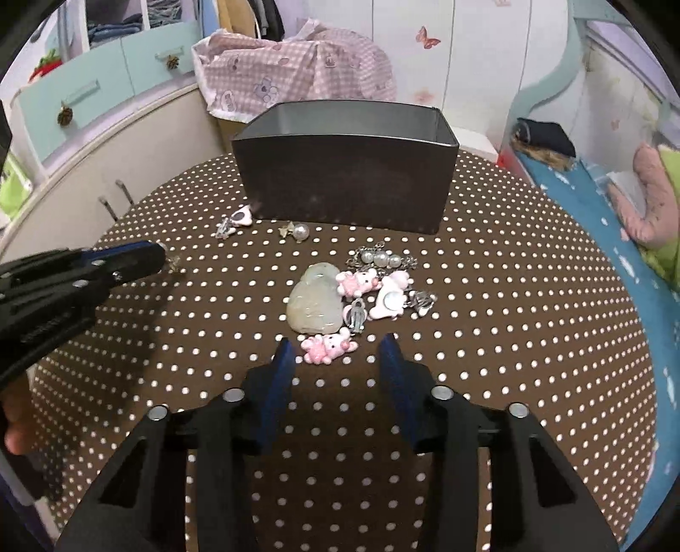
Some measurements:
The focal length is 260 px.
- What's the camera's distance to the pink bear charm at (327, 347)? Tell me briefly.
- Approximately 4.9 inches.
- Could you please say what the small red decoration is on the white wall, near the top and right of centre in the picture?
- A butterfly
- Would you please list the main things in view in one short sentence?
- There are black gripper jaws, a dark open box, a pale stone pendant, small pink and silver-coloured charms, a covered table, drawers and a bed.
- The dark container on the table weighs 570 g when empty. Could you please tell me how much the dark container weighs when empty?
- The dark container weighs 570 g when empty.
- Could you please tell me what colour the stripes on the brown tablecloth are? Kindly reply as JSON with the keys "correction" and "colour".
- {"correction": "The tablecloth has dots, not stripes.", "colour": "white"}
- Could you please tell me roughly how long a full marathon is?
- About 42.2 kilometres
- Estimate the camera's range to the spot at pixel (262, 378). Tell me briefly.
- Maybe 3.4 inches.
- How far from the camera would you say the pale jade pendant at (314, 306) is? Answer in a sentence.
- I'd say 5.3 inches.
